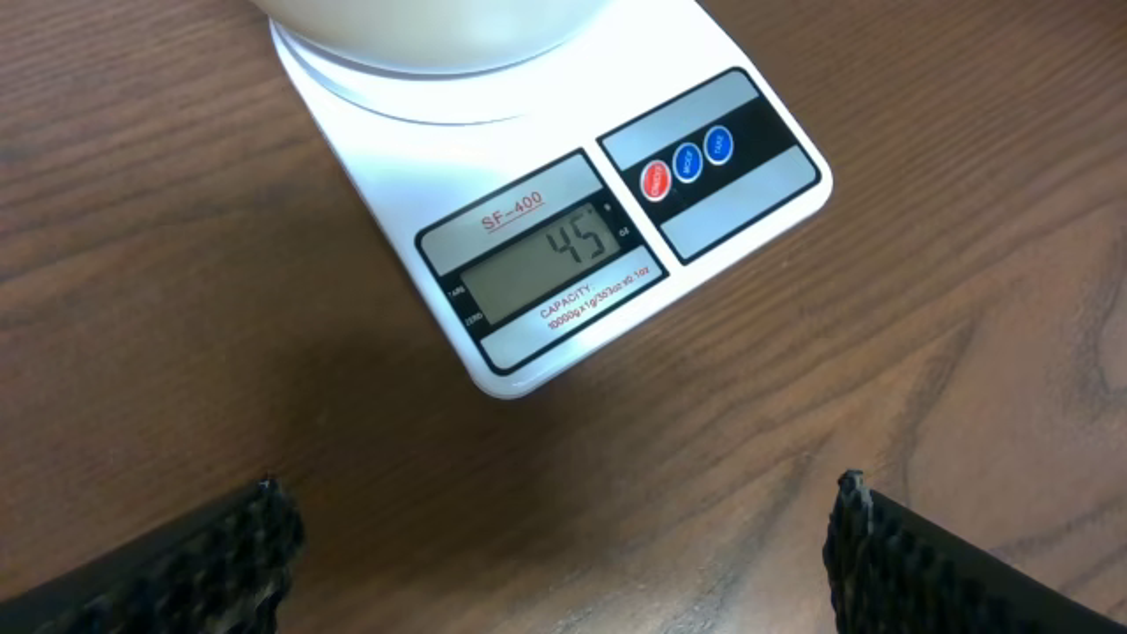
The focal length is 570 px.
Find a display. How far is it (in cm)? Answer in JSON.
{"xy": [566, 247], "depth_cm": 19.1}
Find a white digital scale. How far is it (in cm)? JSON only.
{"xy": [576, 176], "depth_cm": 19.7}
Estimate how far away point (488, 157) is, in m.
0.196
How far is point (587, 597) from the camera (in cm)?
17.2
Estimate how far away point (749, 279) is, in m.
0.210
